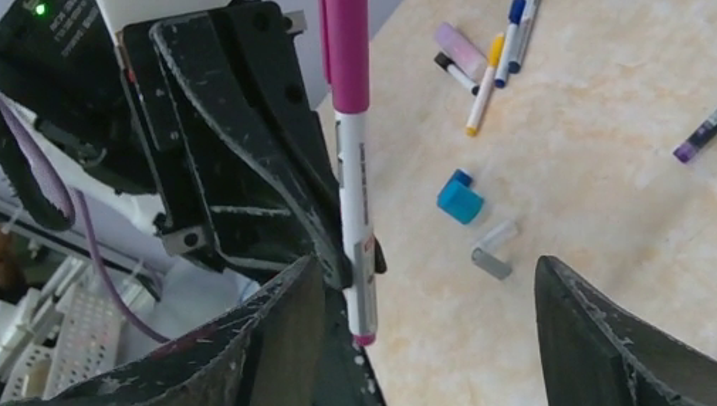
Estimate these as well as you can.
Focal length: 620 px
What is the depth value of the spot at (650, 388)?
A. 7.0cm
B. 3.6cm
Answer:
A
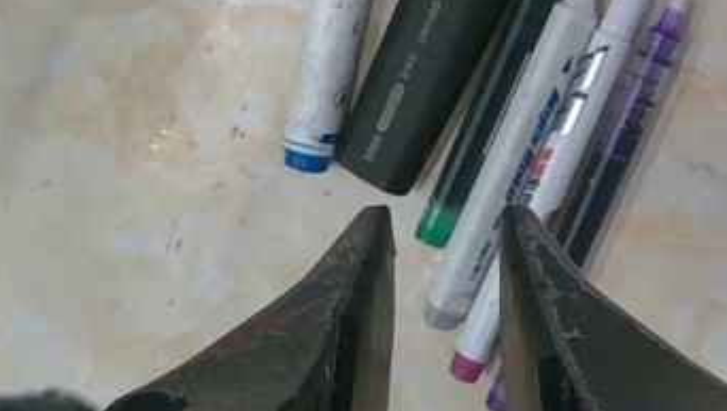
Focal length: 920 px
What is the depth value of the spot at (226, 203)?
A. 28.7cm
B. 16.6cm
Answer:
A
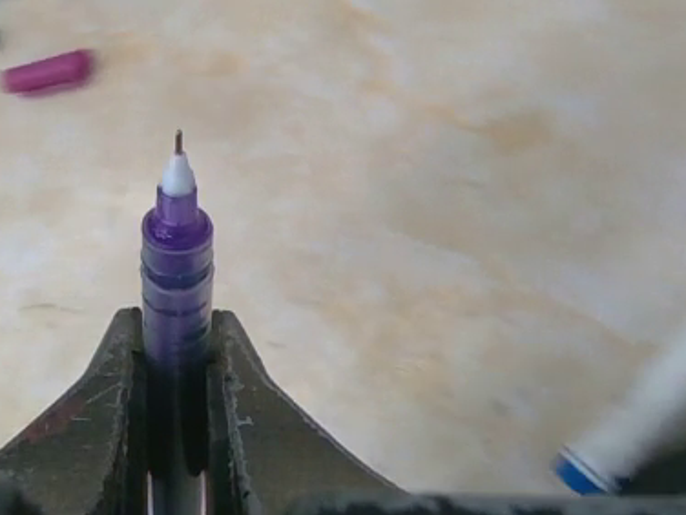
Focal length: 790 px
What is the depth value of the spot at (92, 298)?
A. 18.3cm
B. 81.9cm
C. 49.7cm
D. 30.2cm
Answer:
D
